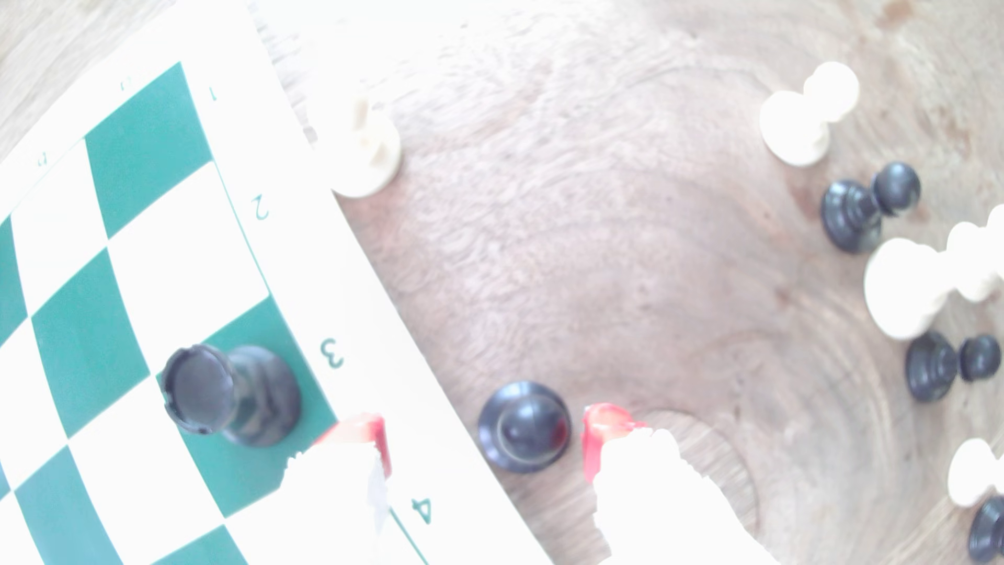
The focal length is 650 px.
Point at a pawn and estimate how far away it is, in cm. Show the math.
Pixel: (524, 422)
Edges: (478, 427), (570, 427)
Apparent span = 570 - 478 = 92 px
Physical span: about 1.6 cm
Depth = focal length * physical span / apparent span = 650 * 1.6 / 92 = 11.3 cm
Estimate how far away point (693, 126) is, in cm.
14.8
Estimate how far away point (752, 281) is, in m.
0.142
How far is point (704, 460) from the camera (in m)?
0.133
